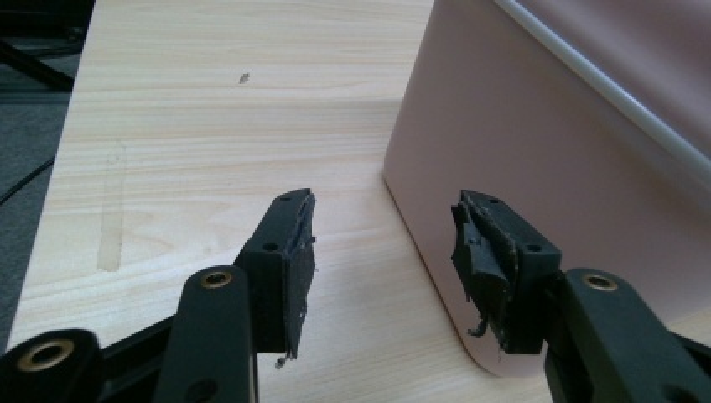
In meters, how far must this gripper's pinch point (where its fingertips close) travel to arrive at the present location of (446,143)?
0.08

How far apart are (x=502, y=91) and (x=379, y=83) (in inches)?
7.92

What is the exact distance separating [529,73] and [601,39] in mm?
21

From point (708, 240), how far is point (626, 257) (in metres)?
0.02

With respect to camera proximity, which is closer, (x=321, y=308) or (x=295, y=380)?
(x=295, y=380)

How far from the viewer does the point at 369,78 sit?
314mm

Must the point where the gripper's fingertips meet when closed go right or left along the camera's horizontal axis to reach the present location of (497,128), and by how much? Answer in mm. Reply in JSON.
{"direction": "right", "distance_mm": 43}

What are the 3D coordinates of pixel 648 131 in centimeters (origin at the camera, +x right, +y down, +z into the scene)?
(7.7, -1.8, 9.5)

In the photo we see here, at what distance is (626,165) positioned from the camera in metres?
0.10

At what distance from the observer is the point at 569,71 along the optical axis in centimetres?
11.1

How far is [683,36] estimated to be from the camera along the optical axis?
3.60 inches

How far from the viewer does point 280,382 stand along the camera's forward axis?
154 millimetres

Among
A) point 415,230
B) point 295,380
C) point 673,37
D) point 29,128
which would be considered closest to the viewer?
point 673,37

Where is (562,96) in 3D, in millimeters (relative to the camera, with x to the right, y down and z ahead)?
(59, -30, 102)

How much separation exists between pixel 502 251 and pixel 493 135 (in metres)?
0.07

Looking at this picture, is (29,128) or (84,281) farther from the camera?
(29,128)

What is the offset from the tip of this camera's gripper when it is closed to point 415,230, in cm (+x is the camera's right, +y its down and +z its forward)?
(2.5, 0.9, 9.6)

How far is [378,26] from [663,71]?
0.33 metres

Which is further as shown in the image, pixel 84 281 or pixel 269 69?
pixel 269 69

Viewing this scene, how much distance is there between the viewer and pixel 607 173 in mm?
105

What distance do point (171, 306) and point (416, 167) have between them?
0.14 m

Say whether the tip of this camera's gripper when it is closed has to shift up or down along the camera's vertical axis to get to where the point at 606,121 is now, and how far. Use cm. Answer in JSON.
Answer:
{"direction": "up", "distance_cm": 3.0}

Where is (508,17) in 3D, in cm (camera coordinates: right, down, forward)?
(4.8, -5.8, 11.3)

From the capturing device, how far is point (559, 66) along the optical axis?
0.11 meters

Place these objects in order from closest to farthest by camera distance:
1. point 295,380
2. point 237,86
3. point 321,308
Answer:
point 295,380
point 321,308
point 237,86

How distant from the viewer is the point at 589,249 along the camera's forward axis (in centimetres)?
9.8

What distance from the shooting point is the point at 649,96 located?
3.81 inches
